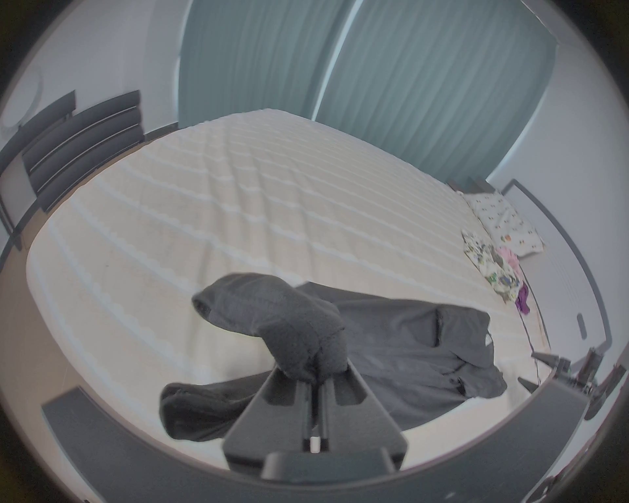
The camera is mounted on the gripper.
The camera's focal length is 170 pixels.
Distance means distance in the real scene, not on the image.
direct distance pixel (x=180, y=120)–pixel (x=288, y=103) = 53.1 in
pixel (x=198, y=345) depth from viewpoint = 5.7 in
depth at pixel (x=427, y=285) = 12.4 in
farther item, pixel (x=312, y=167) vs pixel (x=288, y=103) = pixel (x=288, y=103)
pixel (x=339, y=124) depth = 48.7 in
